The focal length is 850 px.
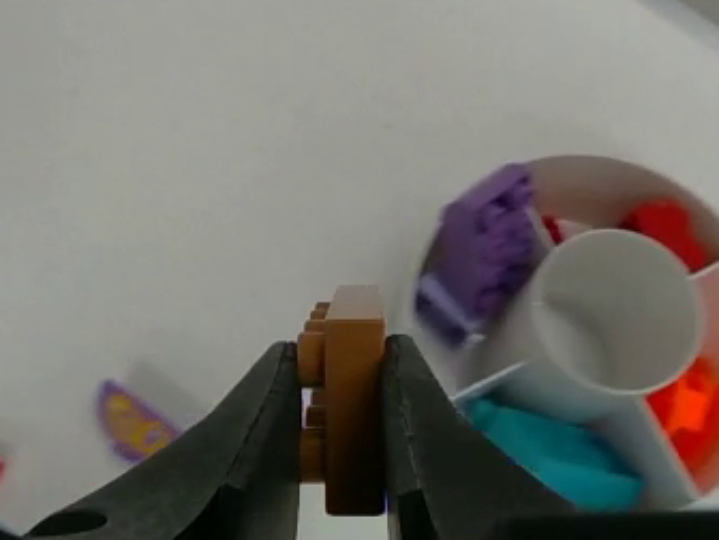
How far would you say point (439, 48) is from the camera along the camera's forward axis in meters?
0.470

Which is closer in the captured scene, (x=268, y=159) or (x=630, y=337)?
(x=630, y=337)

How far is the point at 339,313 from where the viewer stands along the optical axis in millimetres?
138

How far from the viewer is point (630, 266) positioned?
0.315m

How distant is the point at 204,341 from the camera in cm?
41.1

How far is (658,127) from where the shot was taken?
46.1cm

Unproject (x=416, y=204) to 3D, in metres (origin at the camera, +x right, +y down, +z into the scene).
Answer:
(0.029, -0.034, 0.439)

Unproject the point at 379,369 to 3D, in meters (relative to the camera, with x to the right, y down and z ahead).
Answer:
(0.003, 0.015, 0.131)

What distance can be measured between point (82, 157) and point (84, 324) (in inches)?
3.51

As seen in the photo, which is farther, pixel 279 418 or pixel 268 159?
pixel 268 159

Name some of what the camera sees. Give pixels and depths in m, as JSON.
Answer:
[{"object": "brown brick", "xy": [349, 446], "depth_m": 0.133}]

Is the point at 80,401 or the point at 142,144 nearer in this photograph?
the point at 80,401

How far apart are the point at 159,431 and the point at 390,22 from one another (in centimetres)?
25.6

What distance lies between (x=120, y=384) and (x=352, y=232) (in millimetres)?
135

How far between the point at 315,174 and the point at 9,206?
0.509 ft

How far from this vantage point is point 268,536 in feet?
0.309

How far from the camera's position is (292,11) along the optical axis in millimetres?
472

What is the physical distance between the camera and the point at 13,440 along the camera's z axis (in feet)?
1.288
